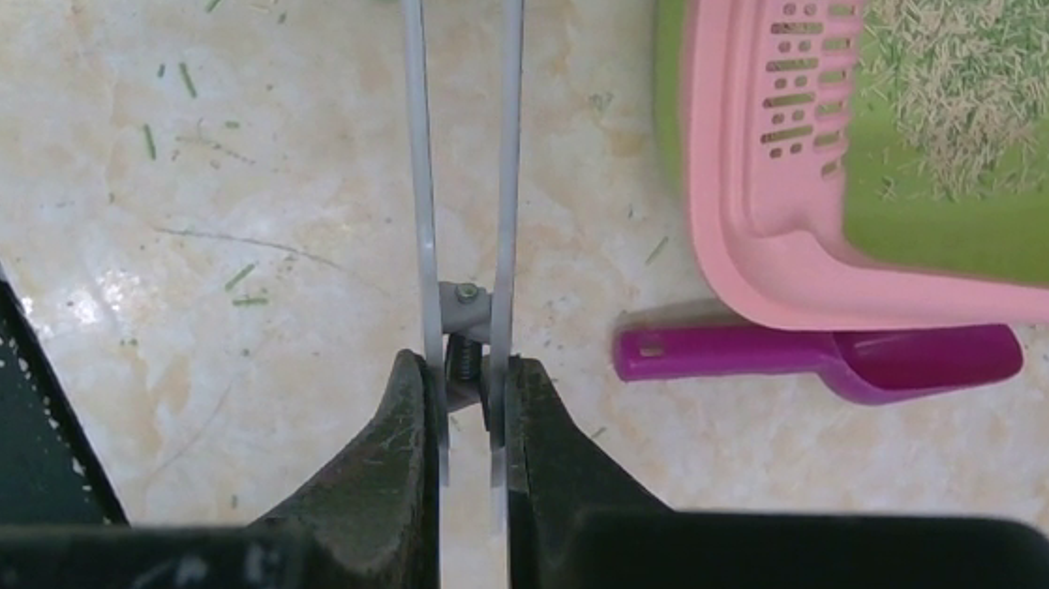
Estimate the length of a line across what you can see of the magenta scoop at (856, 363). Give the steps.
Physical size: about 22.2 cm
Endpoints: (614, 362), (1021, 365)
Size in pixels = sqrt((1021 - 614)^2 + (365 - 362)^2) = 407 px
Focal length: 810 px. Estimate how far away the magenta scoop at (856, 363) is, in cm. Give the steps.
Depth = focal length * physical size / size in pixels = 810 * 22.2 / 407 = 44.2 cm
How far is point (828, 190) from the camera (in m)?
0.322
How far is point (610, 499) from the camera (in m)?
0.082
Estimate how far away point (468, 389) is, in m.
0.130
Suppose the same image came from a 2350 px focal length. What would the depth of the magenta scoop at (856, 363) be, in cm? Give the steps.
Depth = focal length * physical size / size in pixels = 2350 * 22.2 / 407 = 128.2 cm
